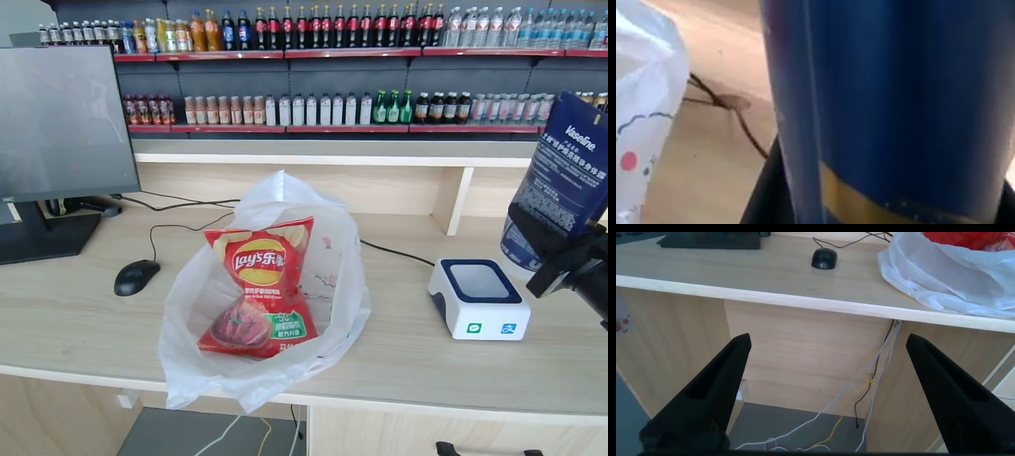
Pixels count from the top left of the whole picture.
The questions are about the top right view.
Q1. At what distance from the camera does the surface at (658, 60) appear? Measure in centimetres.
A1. Approximately 24 centimetres.

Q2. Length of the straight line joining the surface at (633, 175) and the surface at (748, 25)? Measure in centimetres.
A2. I get 37 centimetres.

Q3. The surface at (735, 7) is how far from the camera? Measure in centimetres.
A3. The depth is 57 centimetres.

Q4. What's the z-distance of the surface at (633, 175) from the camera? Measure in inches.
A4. Around 9 inches.

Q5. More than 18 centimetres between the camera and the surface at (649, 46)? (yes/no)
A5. Yes.

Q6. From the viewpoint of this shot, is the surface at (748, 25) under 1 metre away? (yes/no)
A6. Yes.

